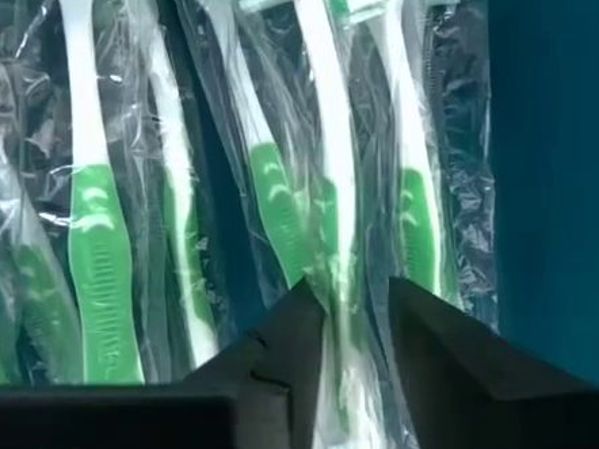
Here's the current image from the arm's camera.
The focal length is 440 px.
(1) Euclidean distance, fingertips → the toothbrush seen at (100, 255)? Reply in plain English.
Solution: The gap from the gripper tips to the toothbrush seen at (100, 255) is around 59 mm.
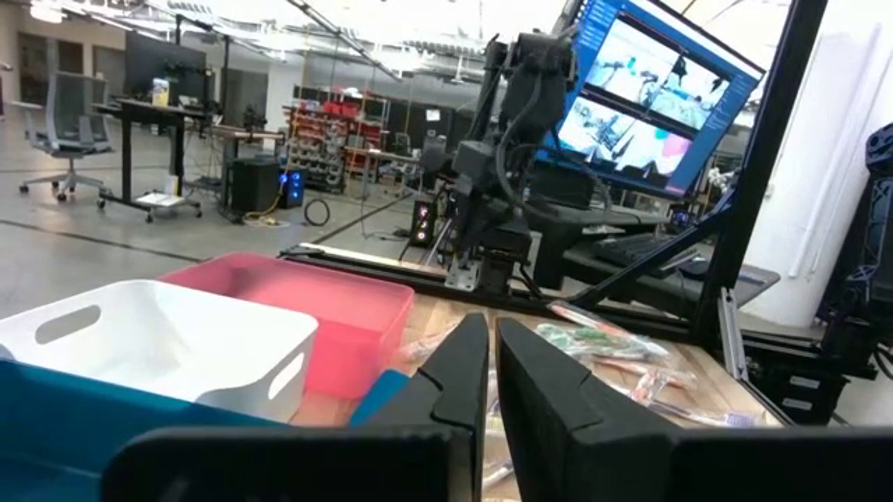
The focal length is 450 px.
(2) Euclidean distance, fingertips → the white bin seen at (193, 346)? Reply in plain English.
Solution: The gap from the gripper tips to the white bin seen at (193, 346) is around 360 mm.
